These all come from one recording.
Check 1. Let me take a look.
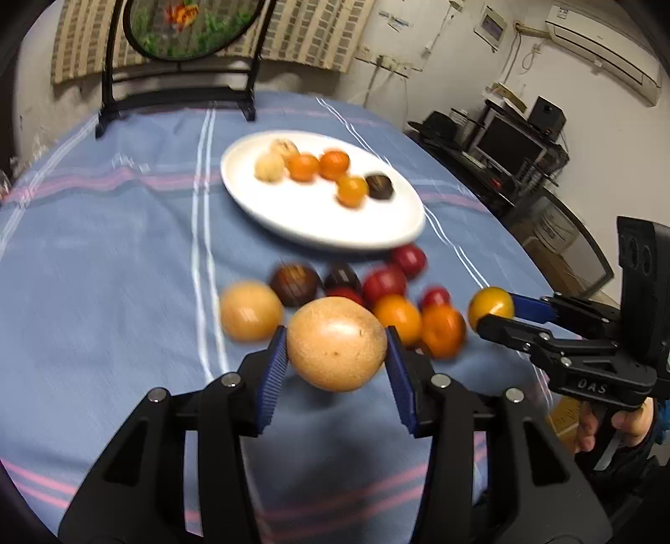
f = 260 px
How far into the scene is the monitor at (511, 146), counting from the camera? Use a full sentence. Seen from the camera, the monitor at (511, 146) lies at a depth of 1.131 m.
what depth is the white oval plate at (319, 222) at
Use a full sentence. The white oval plate at (319, 222) appears at a camera distance of 0.274 m.
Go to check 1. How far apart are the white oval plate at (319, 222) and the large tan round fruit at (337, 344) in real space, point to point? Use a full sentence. The direct distance between the white oval plate at (319, 222) and the large tan round fruit at (337, 344) works out to 0.193 m.
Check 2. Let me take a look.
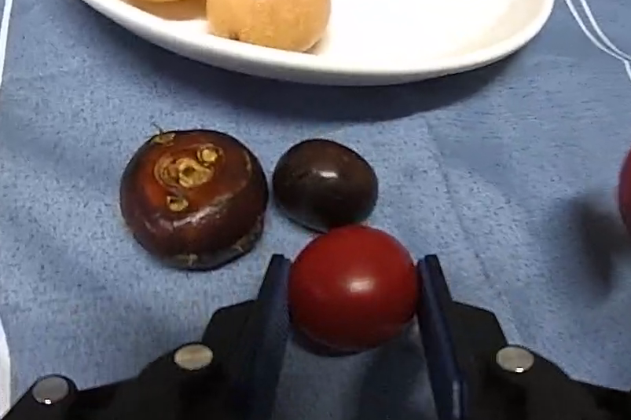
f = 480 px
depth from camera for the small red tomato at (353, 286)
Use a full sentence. In camera coordinates, the small red tomato at (353, 286) has a depth of 0.106 m.
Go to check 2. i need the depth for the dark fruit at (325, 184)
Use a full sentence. The dark fruit at (325, 184) has a depth from the camera of 0.132 m.
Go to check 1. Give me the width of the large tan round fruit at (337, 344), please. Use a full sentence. The physical width of the large tan round fruit at (337, 344) comes out to 0.044 m.
